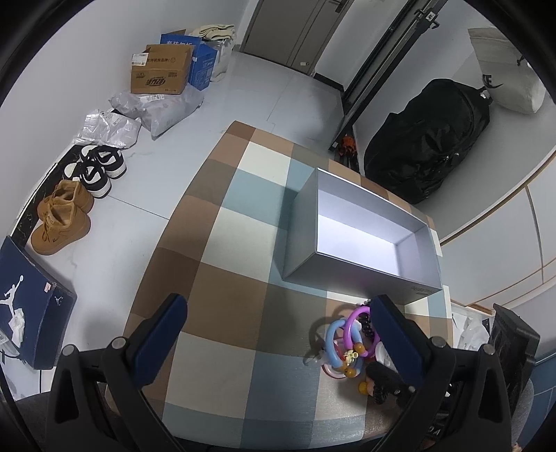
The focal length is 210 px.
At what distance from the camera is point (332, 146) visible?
3.527 ft

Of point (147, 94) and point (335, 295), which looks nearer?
point (335, 295)

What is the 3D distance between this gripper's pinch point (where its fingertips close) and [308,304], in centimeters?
7.8

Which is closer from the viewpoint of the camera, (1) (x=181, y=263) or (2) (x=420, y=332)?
(2) (x=420, y=332)

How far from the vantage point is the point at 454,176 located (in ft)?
1.400

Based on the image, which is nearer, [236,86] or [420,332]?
[420,332]

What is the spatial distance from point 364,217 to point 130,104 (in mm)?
1015

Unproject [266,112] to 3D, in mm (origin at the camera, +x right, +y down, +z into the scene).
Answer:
(-69, -741, 1122)

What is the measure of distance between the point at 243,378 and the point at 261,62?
244.1 cm

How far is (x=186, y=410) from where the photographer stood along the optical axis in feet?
0.367

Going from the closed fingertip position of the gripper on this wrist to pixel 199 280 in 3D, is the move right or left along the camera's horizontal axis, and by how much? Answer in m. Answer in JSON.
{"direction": "left", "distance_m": 0.066}

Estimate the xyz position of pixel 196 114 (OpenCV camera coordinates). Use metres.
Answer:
(-0.411, -0.622, 0.906)

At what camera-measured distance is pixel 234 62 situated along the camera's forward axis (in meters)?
1.444

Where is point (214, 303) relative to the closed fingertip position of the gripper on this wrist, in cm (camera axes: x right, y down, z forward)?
(-5.1, 2.0, 3.5)

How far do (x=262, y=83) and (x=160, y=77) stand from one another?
36.97 inches

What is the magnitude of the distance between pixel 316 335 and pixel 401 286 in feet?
0.323

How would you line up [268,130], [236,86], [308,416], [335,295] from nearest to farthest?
1. [308,416]
2. [335,295]
3. [268,130]
4. [236,86]

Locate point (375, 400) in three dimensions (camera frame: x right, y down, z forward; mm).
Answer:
(93, 155, 143)

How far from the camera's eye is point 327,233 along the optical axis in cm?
24.6

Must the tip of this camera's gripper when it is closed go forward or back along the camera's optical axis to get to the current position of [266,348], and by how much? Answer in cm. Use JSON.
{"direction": "forward", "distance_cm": 3.2}

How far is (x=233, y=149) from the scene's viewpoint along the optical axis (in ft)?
0.848

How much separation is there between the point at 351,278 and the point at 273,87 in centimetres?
167.5

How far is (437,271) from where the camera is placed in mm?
204

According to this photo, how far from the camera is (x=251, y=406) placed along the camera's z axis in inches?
5.18

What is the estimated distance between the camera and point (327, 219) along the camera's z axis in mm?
256

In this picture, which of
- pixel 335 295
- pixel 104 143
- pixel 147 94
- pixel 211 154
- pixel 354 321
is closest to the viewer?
pixel 354 321

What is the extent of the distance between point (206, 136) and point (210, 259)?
86.2cm
